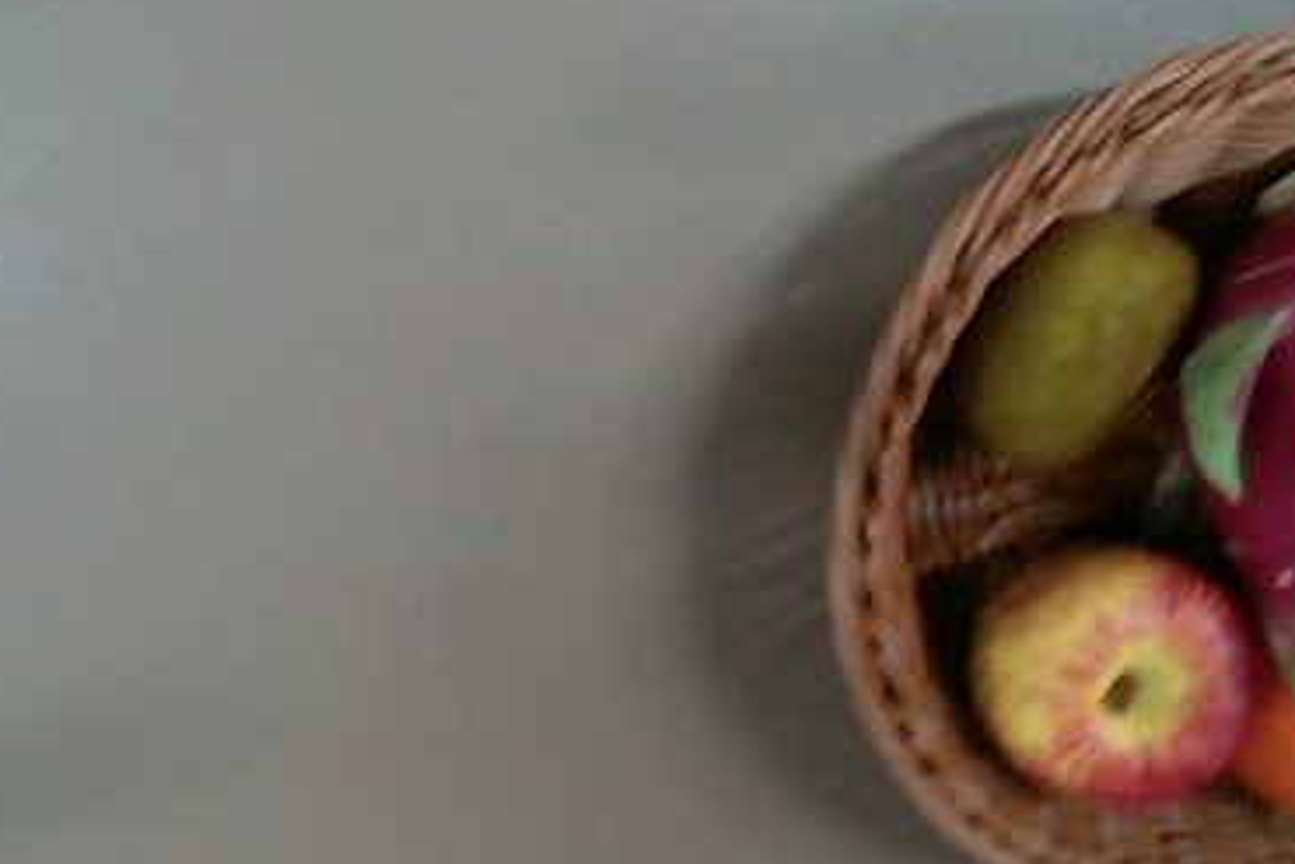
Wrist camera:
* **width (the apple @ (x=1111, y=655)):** 0.071m
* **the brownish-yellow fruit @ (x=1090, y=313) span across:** 0.044m
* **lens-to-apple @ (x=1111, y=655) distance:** 0.349m
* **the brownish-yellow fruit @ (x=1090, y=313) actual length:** 0.068m
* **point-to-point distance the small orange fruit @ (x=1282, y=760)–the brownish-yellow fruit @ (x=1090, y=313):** 0.139m
